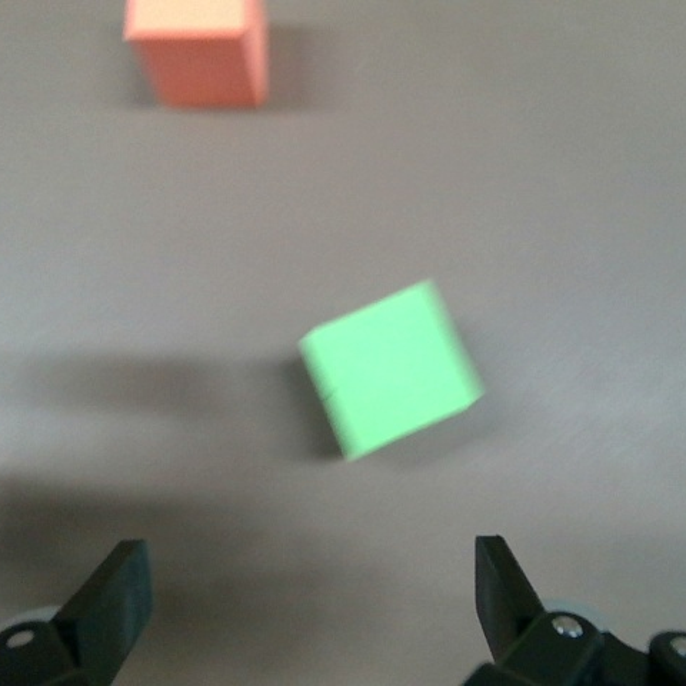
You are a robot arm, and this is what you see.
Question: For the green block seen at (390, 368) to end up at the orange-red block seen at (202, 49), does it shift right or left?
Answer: left

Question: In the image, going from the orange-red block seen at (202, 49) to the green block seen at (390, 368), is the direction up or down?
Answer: down

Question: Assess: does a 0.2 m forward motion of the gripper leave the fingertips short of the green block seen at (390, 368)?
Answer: no

